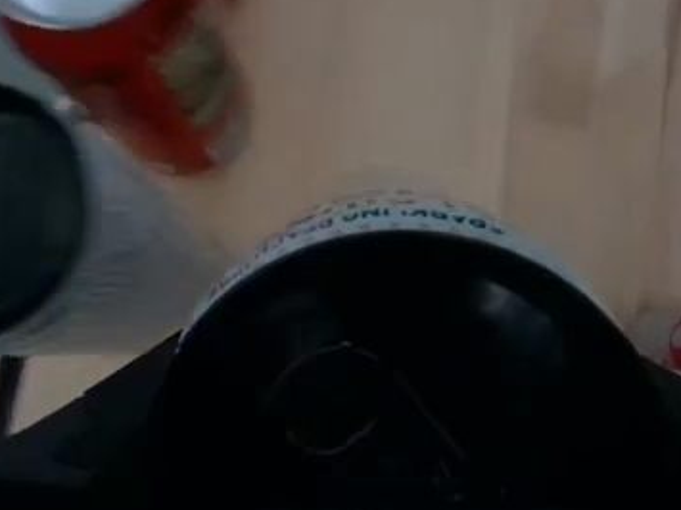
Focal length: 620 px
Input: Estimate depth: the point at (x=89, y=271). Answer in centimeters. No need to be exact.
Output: 13cm
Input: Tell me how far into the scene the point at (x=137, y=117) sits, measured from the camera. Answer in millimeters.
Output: 217mm
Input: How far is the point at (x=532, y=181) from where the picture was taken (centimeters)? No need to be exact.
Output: 43cm
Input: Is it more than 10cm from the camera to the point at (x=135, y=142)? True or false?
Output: true
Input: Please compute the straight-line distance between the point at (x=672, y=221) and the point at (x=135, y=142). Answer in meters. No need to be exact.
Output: 0.35m
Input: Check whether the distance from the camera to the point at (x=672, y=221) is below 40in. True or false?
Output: true
